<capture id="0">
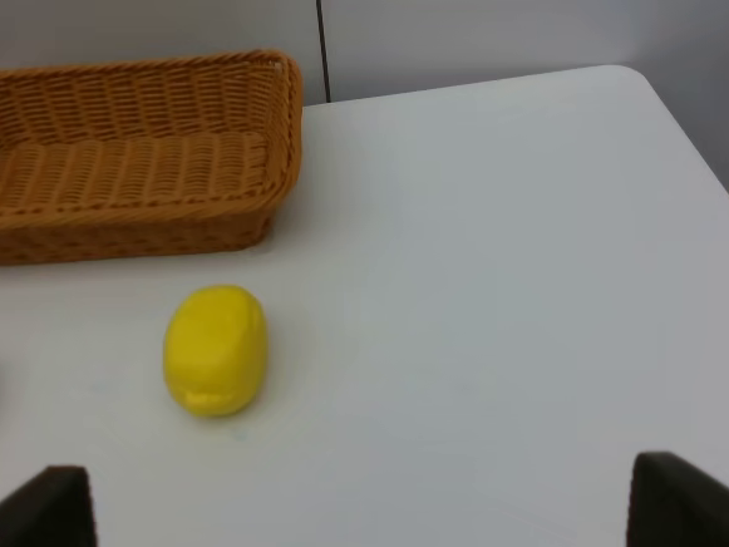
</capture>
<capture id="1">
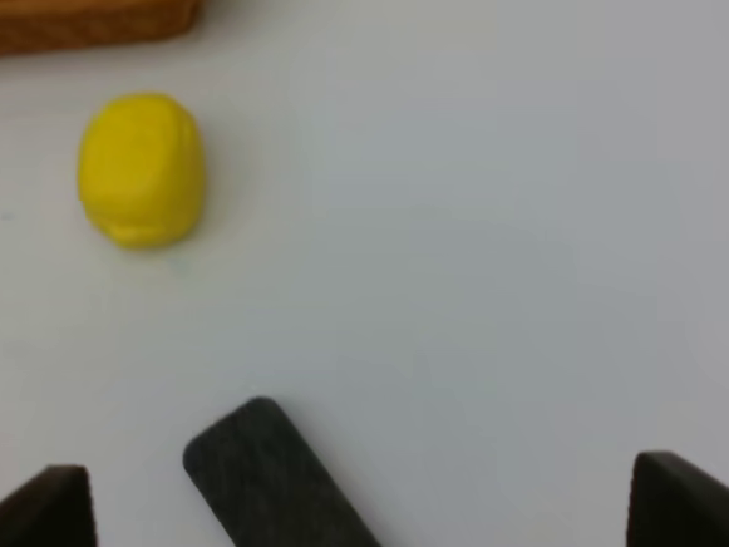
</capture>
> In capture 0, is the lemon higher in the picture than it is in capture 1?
no
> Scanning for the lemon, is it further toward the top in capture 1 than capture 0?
yes
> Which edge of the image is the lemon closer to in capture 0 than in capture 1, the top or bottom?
bottom
